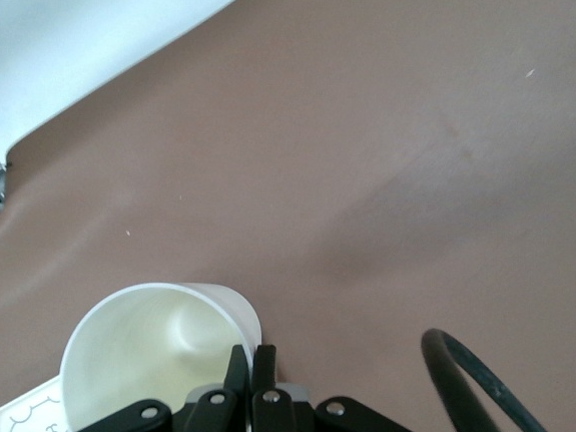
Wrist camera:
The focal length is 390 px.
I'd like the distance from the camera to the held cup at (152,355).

197 millimetres

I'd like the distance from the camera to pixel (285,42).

357 millimetres

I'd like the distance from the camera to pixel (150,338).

198 millimetres

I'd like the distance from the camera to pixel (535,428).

304 millimetres

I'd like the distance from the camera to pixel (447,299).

330 millimetres

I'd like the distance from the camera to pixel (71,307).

390 millimetres

